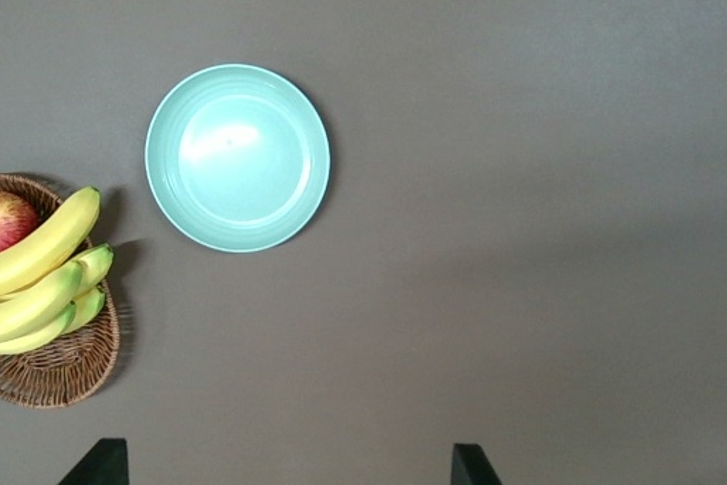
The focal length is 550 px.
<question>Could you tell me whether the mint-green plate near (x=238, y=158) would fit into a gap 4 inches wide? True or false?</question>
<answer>false</answer>
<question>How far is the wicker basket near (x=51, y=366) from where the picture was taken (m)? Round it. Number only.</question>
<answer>0.66</answer>
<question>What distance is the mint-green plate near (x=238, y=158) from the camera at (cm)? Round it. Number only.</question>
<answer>60</answer>
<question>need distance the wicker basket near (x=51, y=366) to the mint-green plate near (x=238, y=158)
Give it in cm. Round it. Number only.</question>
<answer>34</answer>
